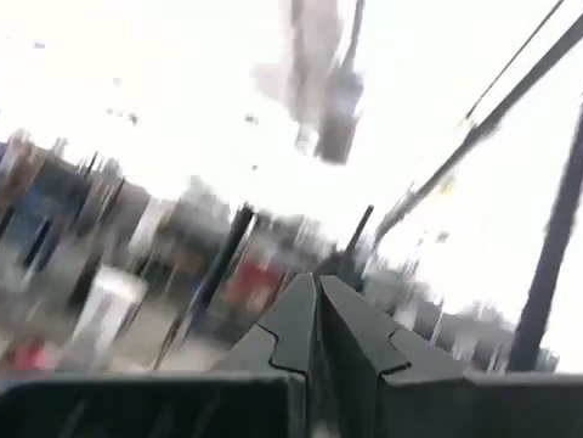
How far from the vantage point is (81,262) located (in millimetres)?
4385

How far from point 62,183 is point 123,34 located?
68.48 inches

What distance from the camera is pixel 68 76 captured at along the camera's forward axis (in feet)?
13.90

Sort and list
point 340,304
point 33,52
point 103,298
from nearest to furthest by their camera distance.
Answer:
1. point 340,304
2. point 103,298
3. point 33,52

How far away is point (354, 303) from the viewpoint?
8.5 cm

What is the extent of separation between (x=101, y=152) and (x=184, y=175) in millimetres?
954

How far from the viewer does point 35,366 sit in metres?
1.81

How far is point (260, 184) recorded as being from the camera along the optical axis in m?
4.50

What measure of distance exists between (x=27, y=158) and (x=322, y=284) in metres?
5.09

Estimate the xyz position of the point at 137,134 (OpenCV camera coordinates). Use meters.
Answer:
(-1.791, -0.982, 4.536)

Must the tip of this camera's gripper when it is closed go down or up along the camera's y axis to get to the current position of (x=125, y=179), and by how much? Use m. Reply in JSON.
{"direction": "up", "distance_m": 0.477}

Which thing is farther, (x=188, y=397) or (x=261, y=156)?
(x=261, y=156)

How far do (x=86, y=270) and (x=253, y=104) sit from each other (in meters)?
2.65

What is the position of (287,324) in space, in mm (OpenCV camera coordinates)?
(-1, 20, 74)

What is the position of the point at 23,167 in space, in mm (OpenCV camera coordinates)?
(-2936, -566, 4208)

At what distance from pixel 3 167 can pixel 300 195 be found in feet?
10.71

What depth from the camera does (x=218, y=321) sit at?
1183mm

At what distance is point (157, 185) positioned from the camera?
15.104ft

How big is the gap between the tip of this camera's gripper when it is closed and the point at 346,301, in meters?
0.02

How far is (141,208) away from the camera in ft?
15.00

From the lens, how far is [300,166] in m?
4.46

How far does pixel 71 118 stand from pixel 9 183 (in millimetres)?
963

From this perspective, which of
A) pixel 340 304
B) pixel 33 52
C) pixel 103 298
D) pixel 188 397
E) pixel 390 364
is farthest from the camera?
pixel 33 52

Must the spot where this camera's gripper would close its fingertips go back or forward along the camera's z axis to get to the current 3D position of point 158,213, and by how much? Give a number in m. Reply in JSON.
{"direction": "forward", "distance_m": 4.509}

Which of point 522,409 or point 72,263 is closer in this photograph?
point 522,409

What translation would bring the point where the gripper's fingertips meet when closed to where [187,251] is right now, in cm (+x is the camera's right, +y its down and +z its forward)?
(-126.1, 36.9, 460.6)
